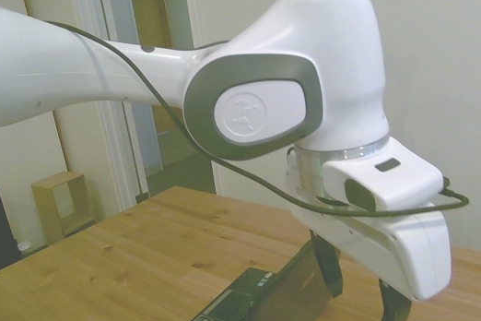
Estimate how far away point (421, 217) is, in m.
0.277
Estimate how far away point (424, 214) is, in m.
0.279
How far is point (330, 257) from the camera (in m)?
0.423
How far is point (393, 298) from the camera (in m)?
0.325
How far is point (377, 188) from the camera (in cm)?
27.6
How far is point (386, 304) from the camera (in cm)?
33.8
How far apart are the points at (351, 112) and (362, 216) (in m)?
0.086
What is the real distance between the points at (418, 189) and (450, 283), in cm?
8.4
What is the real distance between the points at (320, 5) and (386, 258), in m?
0.212
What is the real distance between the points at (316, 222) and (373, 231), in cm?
8.9
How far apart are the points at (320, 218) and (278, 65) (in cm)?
19.1
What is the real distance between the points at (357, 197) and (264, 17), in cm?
16.1
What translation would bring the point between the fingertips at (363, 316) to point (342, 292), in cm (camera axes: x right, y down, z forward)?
-1.3, -1.2, 3.6
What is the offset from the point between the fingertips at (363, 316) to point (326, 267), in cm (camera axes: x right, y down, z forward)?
-3.6, -4.8, 1.9
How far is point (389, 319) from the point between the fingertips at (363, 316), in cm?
7.1
